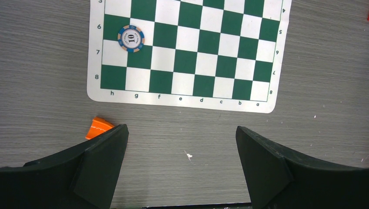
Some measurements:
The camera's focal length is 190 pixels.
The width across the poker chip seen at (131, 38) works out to 4.0 cm.
